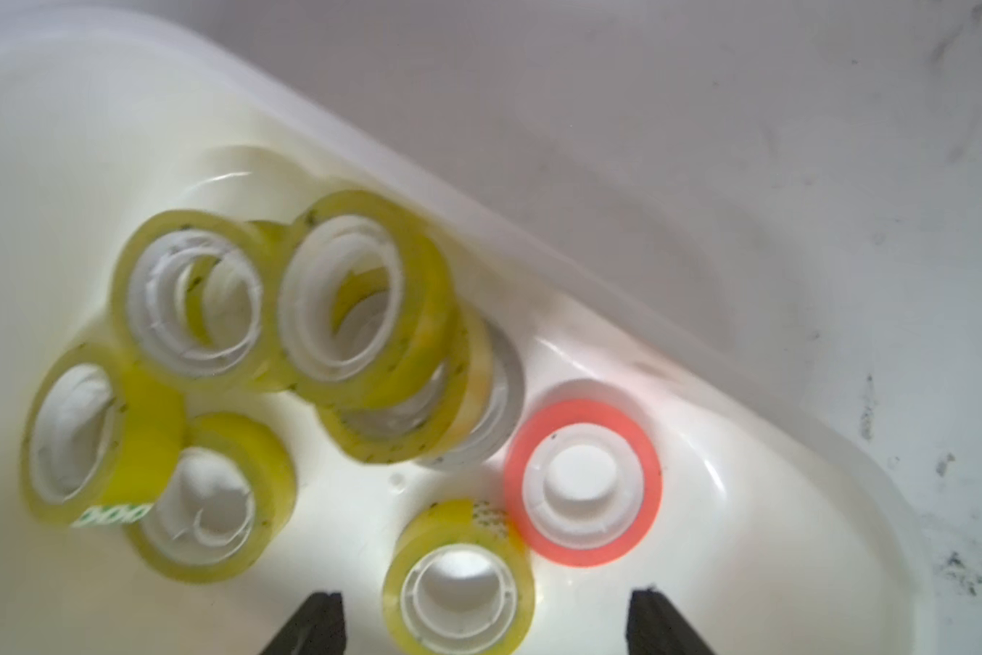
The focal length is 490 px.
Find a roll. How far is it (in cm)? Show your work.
Position in the image: (105, 422)
Endpoints: (26, 419), (175, 463)
Span in pixels = √((175 − 26)² + (463 − 419)²) = 155 px
Real span ≈ 4.9 cm
Distance from the camera = focal length × real span / span in pixels = 490 × 4.9 / 155 = 15.5 cm
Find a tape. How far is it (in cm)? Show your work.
Position in the image: (458, 585)
Endpoints: (384, 587), (534, 587)
Span in pixels = 534 − 384 = 150 px
Real span ≈ 4.9 cm
Distance from the camera = focal length × real span / span in pixels = 490 × 4.9 / 150 = 16.0 cm
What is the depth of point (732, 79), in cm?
15.9
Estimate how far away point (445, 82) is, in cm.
16.0
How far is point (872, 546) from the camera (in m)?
0.106
